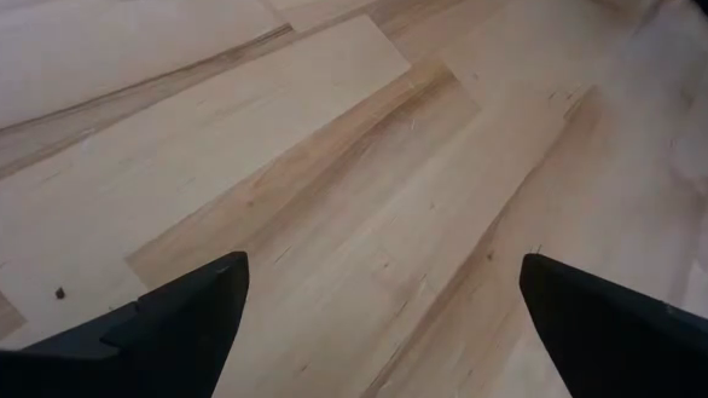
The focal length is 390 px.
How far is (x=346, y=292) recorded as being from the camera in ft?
0.53

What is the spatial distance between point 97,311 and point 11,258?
1.14 inches

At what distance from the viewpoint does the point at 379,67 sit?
217 millimetres

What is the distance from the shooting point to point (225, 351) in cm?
9.1

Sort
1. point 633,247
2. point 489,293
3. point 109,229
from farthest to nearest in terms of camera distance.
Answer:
point 633,247, point 489,293, point 109,229

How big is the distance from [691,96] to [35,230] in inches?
21.16

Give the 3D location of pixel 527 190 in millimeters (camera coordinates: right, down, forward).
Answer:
(104, -5, 234)

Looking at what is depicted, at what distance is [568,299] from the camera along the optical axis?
0.285ft

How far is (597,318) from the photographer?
0.257 feet

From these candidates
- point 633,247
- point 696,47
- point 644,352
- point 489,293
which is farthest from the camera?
point 696,47

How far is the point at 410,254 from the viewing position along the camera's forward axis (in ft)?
0.59

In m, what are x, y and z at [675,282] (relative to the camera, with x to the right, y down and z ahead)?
(0.224, 0.058, 0.269)

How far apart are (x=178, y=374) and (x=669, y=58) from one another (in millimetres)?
530

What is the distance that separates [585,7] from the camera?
364 millimetres

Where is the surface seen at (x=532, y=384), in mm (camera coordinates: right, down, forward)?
(85, 88, 184)

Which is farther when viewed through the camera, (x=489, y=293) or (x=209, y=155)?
(x=489, y=293)

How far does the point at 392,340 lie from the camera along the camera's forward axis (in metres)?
0.16

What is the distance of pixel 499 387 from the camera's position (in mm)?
176

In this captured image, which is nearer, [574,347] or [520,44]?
[574,347]

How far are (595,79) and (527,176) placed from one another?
5.89 inches

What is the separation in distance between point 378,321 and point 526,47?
0.788 ft

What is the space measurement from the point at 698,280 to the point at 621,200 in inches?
3.39
